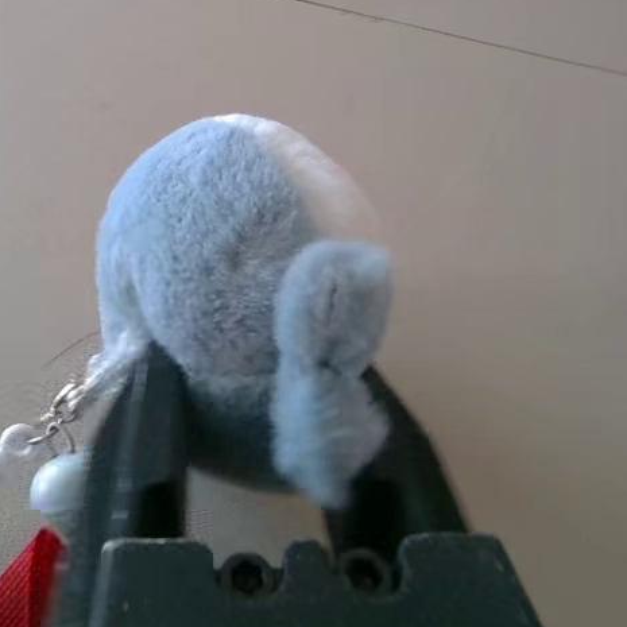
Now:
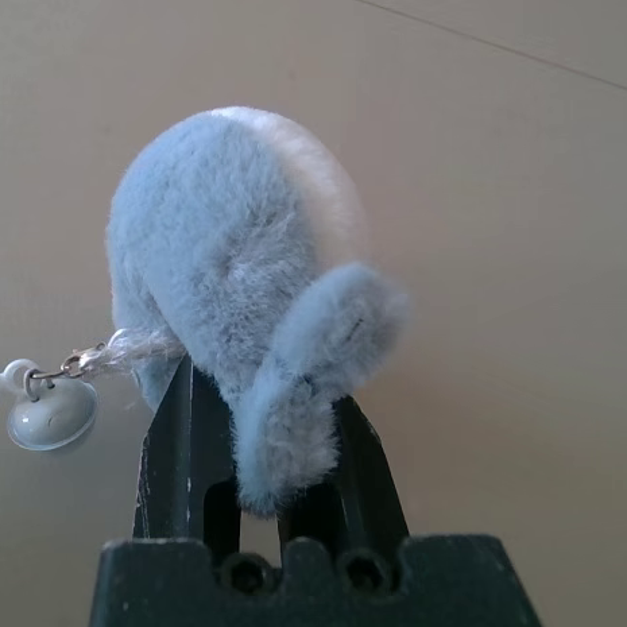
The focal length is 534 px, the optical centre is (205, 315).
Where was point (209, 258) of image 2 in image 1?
moved
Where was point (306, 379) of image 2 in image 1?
moved
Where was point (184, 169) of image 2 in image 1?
moved
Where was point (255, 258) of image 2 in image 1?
moved
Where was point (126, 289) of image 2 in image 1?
moved
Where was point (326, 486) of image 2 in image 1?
on the gripper
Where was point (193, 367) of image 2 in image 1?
moved
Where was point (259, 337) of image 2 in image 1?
moved
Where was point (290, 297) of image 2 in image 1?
moved
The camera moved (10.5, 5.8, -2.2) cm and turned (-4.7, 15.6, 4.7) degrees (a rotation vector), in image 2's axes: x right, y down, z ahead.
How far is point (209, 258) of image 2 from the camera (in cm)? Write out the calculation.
In image 1: it moved, so can't triangulate
Depth ~ 9.3 cm
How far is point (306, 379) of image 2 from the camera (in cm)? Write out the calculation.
In image 1: it moved, so can't triangulate
Depth ~ 8.3 cm
